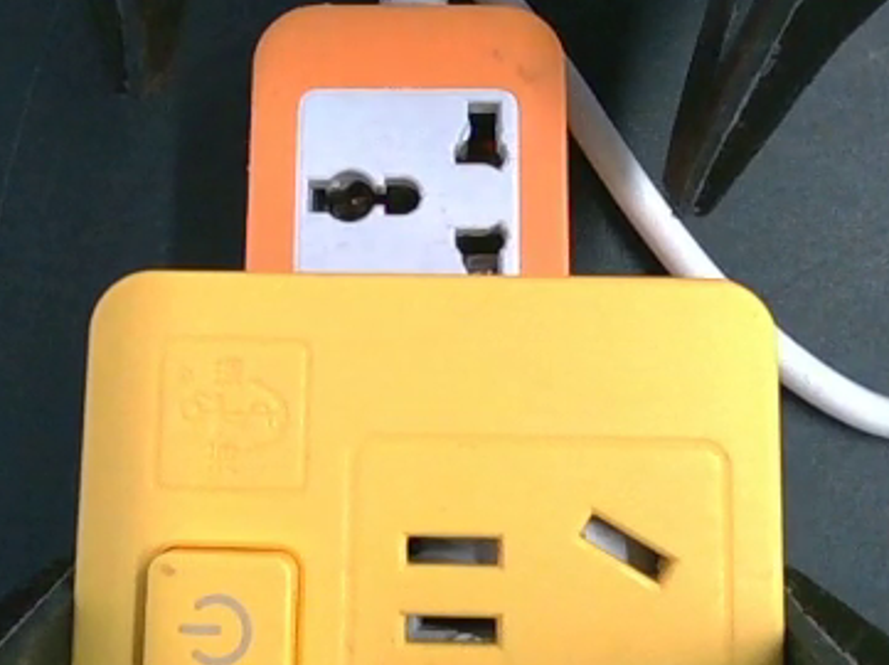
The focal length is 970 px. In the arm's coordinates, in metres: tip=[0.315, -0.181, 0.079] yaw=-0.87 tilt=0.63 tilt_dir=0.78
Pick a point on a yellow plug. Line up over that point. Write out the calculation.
Yellow plug: at (427, 587)
Spot straight below the gripper: (427, 619)
Error right in the picture ≈ 0.002 m
Error up in the picture ≈ 0.005 m
Picture right, in the arm's axes = (cos(yaw), sin(yaw)) = (cos(-0.87), sin(-0.87)) = (0.645, -0.764)
Picture up, in the arm's axes = (-sin(yaw), cos(yaw)) = (0.764, 0.645)
Move = error right × picture right + error up × picture up = 0.002 × (0.645, -0.764) + 0.005 × (0.764, 0.645) = (0.005, 0.002) m
New position = tip + move = (0.315, -0.181) + (0.005, 0.002) = (0.320, -0.179) m
Distance to move = √(0.005² + 0.002²) = 0.005 m
Already lined up (within 0.02 m)? 0.005 < 0.02, so yes
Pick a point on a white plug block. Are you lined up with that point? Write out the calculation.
White plug block: at (395, 203)
Spot straight below the gripper: (427, 619)
Error right in the picture ≈ -0.007 m
Error up in the picture ≈ 0.055 m
Picture right, in the arm's axes = (cos(yaw), sin(yaw)) = (cos(-0.87), sin(-0.87)) = (0.645, -0.764)
Picture up, in the arm's axes = (-sin(yaw), cos(yaw)) = (0.764, 0.645)
Move = error right × picture right + error up × picture up = -0.007 × (0.645, -0.764) + 0.055 × (0.764, 0.645) = (0.038, 0.041) m
New position = tip + move = (0.315, -0.181) + (0.038, 0.041) = (0.353, -0.140) m
Distance to move = √(0.038² + 0.041²) = 0.056 m
Lined up (within 0.02 m)? 0.056 ≥ 0.02, so no
